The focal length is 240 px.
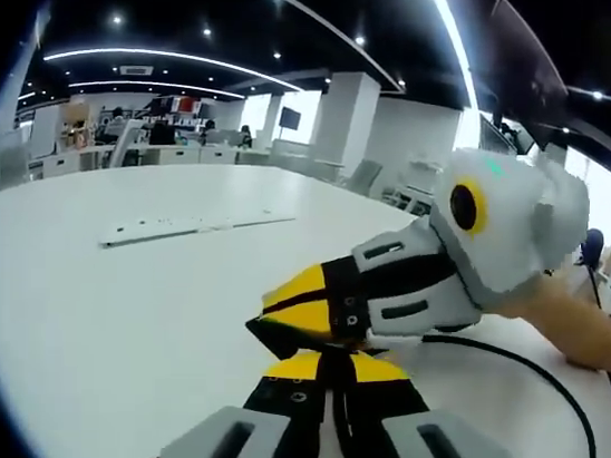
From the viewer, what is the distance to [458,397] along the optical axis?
9.8 centimetres

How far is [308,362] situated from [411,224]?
114mm

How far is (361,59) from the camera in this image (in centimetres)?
333.0

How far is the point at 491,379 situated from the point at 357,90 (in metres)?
4.567

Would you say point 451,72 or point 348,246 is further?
point 451,72

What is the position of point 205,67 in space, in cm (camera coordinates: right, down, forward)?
(-253.3, -391.8, 434.6)

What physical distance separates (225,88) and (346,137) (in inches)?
176.89

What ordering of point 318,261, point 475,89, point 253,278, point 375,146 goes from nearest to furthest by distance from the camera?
point 253,278, point 318,261, point 475,89, point 375,146

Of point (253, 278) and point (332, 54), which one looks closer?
point (253, 278)

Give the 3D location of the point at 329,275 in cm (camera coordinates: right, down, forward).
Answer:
(1.5, 2.9, 14.6)

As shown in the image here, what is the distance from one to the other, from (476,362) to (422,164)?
7.190 ft

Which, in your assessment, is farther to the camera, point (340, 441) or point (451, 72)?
point (451, 72)

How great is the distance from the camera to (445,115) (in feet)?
12.175

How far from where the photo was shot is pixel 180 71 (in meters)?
4.422

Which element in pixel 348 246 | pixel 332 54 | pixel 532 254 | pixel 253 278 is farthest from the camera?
pixel 332 54

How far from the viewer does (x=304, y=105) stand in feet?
17.406

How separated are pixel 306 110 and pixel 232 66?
215.3 centimetres

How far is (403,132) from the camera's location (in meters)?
4.307

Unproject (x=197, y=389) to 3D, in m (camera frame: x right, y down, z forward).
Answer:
(-0.059, 0.081, 0.091)

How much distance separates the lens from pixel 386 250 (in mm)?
149

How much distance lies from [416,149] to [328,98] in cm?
204.0

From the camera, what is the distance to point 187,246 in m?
0.229

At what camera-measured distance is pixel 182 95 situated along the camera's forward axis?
5609 mm
